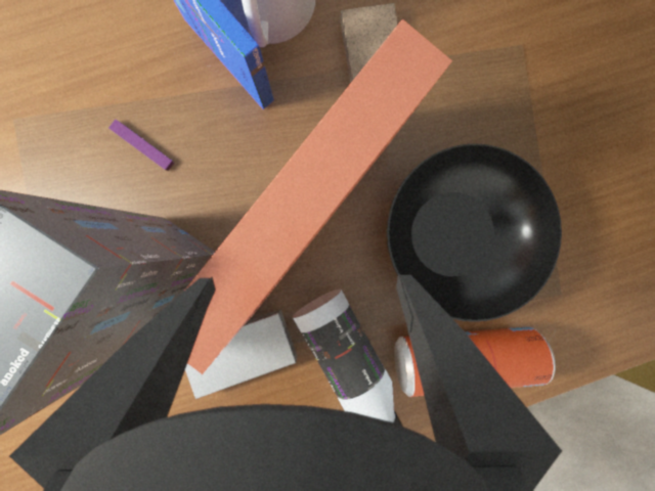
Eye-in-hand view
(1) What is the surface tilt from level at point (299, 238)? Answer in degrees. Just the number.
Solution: 0
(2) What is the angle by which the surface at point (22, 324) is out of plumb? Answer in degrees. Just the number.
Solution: 90
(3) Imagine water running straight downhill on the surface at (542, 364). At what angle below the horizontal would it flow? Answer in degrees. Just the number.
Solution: 3
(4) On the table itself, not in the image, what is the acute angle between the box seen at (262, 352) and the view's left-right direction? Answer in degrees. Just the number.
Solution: 19
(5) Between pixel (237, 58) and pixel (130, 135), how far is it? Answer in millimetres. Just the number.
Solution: 139
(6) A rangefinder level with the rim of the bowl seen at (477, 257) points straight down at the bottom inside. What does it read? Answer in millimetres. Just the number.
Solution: 45
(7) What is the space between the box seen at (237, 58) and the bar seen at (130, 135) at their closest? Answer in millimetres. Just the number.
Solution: 101
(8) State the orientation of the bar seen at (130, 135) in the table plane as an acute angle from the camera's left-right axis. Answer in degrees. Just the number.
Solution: 37
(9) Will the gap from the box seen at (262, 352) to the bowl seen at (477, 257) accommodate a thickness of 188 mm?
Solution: no
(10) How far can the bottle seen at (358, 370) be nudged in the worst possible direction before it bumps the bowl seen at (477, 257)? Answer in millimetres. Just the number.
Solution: 51
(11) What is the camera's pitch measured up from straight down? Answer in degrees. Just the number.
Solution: 3
